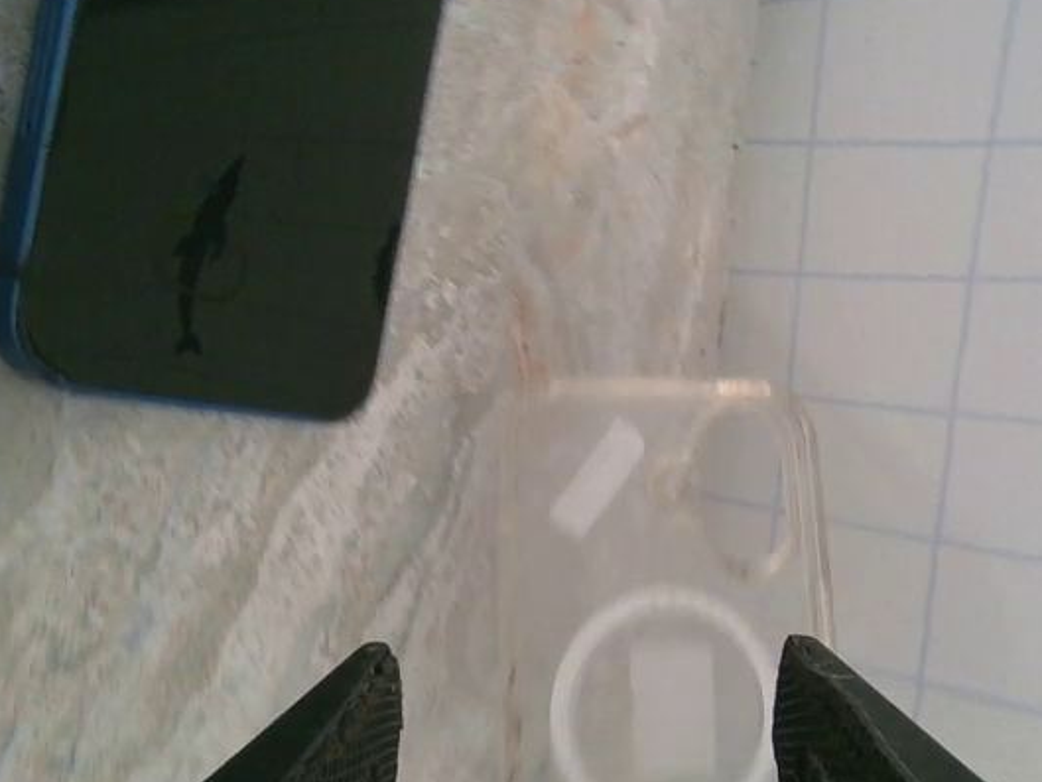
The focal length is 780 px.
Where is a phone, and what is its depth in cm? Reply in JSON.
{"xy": [229, 158], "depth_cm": 12.5}
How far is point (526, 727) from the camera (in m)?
0.257
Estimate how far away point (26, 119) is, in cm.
10.3
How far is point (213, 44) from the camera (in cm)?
12.0
